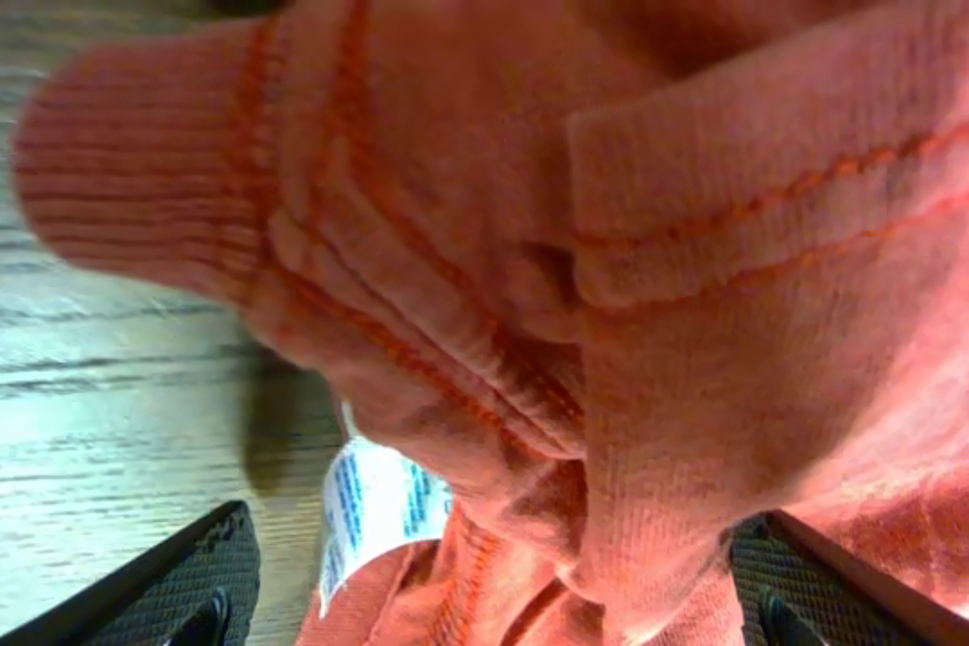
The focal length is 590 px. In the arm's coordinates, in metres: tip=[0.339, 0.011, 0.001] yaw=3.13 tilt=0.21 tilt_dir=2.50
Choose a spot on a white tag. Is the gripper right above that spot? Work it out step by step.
White tag: at (386, 501)
Where the gripper would land: (493, 530)
Offset right in the image ~ -0.016 m
Offset up in the image ~ 0.007 m
Image right, in the arm's axes = (cos(yaw), sin(yaw)) = (cos(3.13), sin(3.13)) = (-1.000, 0.012)
Image up, in the arm's axes = (-sin(yaw), cos(yaw)) = (-0.012, -1.000)
Move = offset right * image right + offset up * image up = -0.016 * (-1.000, 0.012) + 0.007 * (-0.012, -1.000) = (0.016, -0.007) m
Target = tip + move = (0.339, 0.011) + (0.016, -0.007) = (0.355, 0.004) m
Distance to move = sqrt(0.016**2 + (-0.007)**2) = 0.017 m
Lined up (within 0.02 m)? 0.017 < 0.02, so yes
